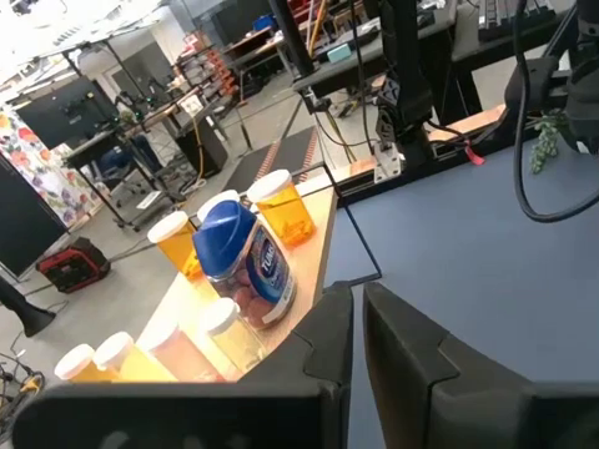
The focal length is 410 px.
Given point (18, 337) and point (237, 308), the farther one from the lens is point (18, 337).
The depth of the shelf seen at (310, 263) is 364 mm.
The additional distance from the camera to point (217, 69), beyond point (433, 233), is 4029 mm.
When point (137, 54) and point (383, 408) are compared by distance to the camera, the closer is point (383, 408).
